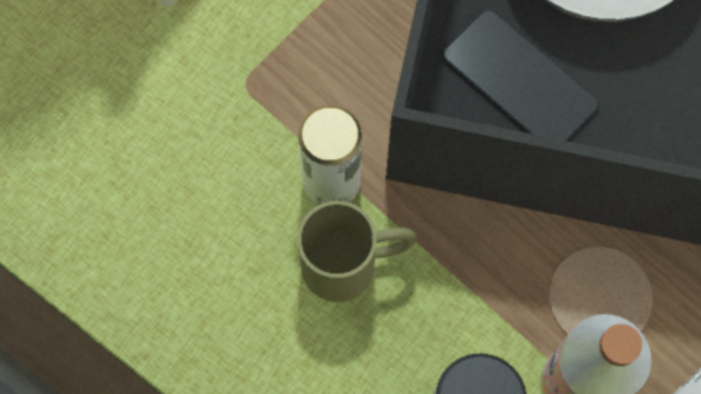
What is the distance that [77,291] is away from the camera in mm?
1218

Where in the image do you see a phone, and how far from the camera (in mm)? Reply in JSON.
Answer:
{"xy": [519, 78], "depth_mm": 1266}

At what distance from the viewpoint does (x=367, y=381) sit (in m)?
1.196

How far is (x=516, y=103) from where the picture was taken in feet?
4.129

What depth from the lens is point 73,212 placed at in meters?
1.239

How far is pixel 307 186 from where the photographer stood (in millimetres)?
1204

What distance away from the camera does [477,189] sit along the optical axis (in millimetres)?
1217

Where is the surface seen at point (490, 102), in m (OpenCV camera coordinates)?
(0.131, -0.089, 1.268)

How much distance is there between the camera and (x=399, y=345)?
120.5 cm

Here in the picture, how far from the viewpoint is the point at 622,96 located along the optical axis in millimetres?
1270
